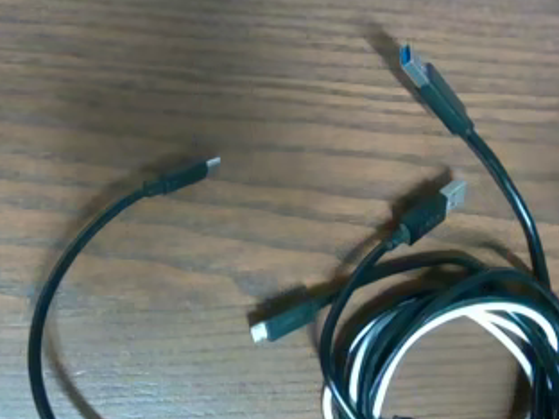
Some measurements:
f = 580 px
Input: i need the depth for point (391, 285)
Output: about 25.0 centimetres
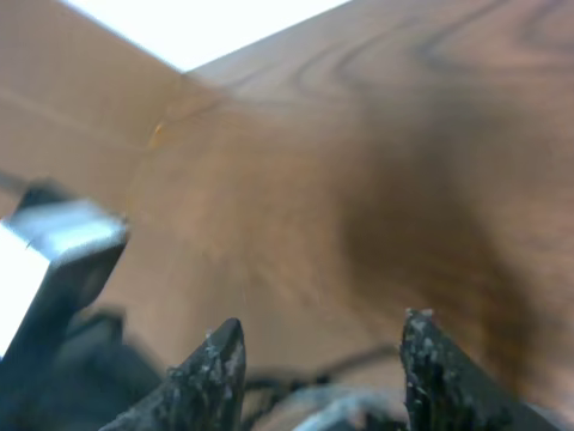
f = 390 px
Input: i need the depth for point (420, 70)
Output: about 33.3 centimetres
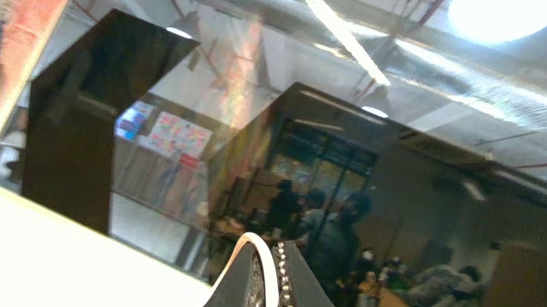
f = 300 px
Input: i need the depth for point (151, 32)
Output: about 71.5 centimetres
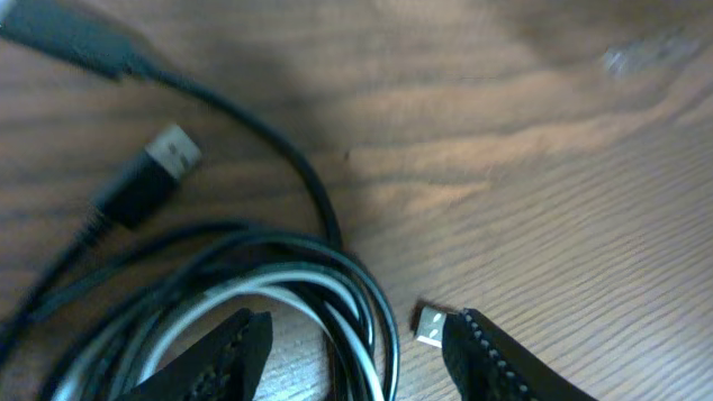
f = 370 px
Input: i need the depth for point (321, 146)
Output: about 14.0 centimetres
